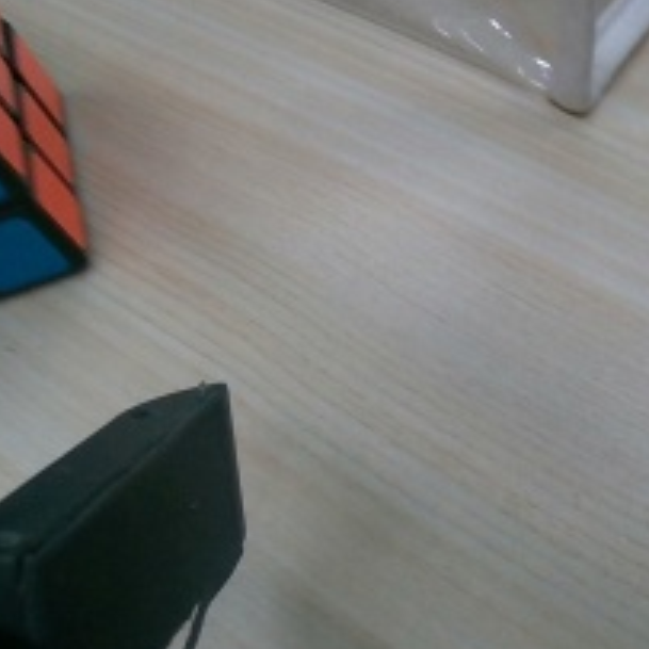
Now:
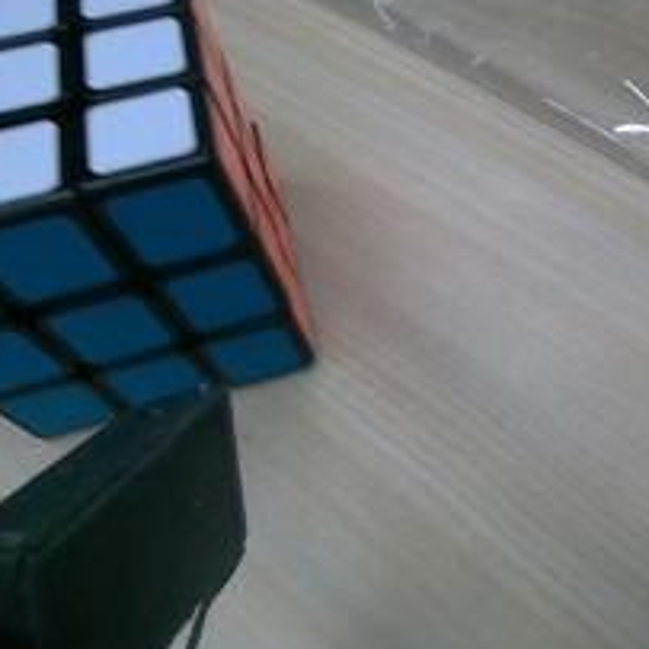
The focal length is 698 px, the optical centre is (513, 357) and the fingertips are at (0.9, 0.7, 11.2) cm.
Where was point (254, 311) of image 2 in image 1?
out of view
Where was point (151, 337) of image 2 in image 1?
out of view
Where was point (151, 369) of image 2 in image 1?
out of view
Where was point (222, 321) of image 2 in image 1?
out of view
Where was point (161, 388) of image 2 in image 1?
out of view
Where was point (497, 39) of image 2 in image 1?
out of view
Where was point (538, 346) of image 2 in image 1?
[331, 226]
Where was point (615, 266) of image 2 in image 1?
[415, 142]
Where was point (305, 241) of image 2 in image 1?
[86, 149]
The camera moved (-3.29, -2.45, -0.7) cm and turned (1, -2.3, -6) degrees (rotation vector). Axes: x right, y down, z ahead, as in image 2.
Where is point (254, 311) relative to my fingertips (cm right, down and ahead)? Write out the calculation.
Match in image 1: out of view, so can't triangulate
Depth ≈ 12.3 cm
Right of the camera = (x − centre x) × depth ÷ focal length = (254 − 513) × 12.3 ÷ 698 = -4.6 cm
Down from the camera = (y − centre y) × depth ÷ focal length = (311 − 357) × 12.3 ÷ 698 = -0.8 cm
From the fingertips = (right, down, depth) − fingertips = (-4.6, -0.8, 12.3) − (0.9, 0.7, 11.2) = (-5.5, -1.5, 1.1) cm
Would closing now pinch that exact spot? no
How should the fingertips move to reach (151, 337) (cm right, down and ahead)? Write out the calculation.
Match in image 1: out of view, so can't triangulate
Depth ≈ 11.9 cm
Right of the camera = (x − centre x) × depth ÷ focal length = (151 − 513) × 11.9 ÷ 698 = -6.2 cm
Down from the camera = (y − centre y) × depth ÷ focal length = (337 − 357) × 11.9 ÷ 698 = -0.3 cm
From the fingertips = (right, down, depth) − fingertips = (-6.2, -0.3, 11.9) − (0.9, 0.7, 11.2) = (-7.1, -1.0, 0.7) cm
Would closing now pinch that exact spot? no
